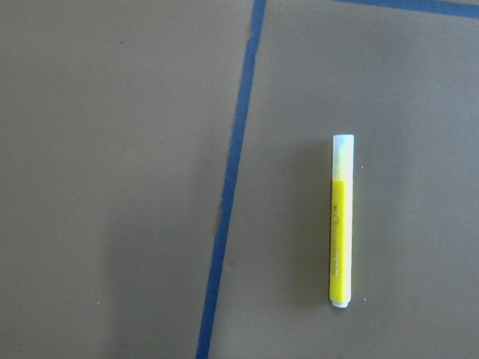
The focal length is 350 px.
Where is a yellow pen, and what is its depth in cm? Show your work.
Pixel: (343, 142)
Edges: (339, 307), (343, 135)
Size in the image = √((343 - 339)² + (307 - 135)²) = 172 px
Real size ≈ 13.4 cm
Distance from the camera = focal length · real size / size in the image = 350 · 13.4 / 172 = 27.3 cm
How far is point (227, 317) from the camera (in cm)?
28.7
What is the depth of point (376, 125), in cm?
27.9
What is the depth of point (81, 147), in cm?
29.6
